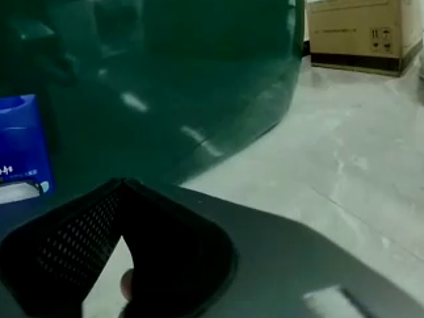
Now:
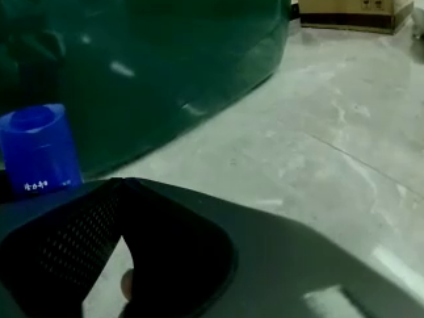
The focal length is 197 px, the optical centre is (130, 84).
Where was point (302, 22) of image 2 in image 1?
[313, 61]
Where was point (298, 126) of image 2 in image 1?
[299, 177]
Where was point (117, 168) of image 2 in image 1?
hidden
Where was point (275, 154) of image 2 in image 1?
[275, 203]
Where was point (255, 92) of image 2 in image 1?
[262, 138]
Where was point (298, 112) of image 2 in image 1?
[301, 162]
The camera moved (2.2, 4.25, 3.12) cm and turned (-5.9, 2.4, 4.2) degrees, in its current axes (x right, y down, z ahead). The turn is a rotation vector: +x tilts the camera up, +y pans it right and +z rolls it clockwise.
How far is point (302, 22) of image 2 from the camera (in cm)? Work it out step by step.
Same point in image 1: (313, 61)
Lens distortion: too large to triangulate
Estimated depth ≈ 75.5 cm
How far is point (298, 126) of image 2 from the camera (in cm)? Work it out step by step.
Same point in image 1: (299, 177)
Lens distortion: too large to triangulate
Estimated depth ≈ 25.1 cm
